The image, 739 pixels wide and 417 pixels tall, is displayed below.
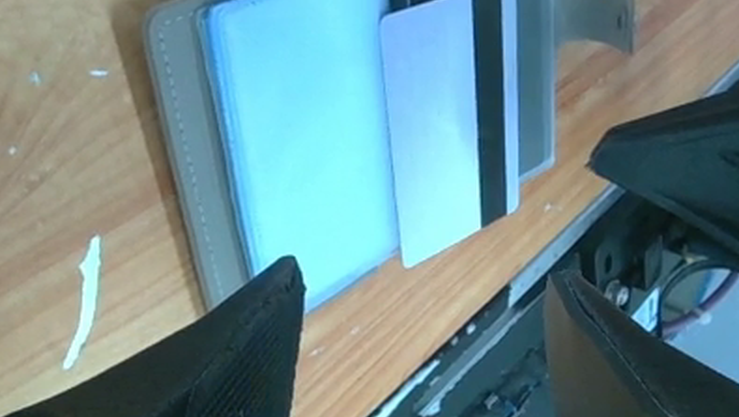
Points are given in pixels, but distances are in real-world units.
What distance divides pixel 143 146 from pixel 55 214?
0.083 ft

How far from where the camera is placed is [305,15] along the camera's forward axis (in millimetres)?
205

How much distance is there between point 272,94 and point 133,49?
3.5 centimetres

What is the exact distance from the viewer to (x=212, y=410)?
87 mm

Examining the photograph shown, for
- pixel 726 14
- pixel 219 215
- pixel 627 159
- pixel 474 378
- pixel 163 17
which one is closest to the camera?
pixel 163 17

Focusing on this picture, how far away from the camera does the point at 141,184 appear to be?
202 mm

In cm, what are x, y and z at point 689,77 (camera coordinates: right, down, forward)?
(16.6, -6.8, 40.4)

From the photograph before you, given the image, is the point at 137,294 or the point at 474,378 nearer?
the point at 137,294

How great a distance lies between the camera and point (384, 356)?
11.57 inches

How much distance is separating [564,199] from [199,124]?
7.79 inches

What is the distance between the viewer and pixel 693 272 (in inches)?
18.10

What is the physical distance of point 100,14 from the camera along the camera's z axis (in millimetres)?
181

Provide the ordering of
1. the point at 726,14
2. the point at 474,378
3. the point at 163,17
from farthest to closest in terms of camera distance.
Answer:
the point at 726,14 > the point at 474,378 > the point at 163,17

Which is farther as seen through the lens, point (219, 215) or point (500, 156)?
point (500, 156)

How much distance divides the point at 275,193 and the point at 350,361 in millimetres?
86

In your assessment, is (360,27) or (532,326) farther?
(532,326)

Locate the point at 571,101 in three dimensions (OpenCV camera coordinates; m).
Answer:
(0.084, -0.044, 0.330)

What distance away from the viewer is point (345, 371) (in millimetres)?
280

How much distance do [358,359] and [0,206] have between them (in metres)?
0.139

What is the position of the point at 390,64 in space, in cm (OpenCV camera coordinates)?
(0.6, -4.1, 23.1)

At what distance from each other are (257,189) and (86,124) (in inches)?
1.80

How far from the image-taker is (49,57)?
6.96 inches

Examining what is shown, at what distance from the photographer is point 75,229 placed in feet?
0.637
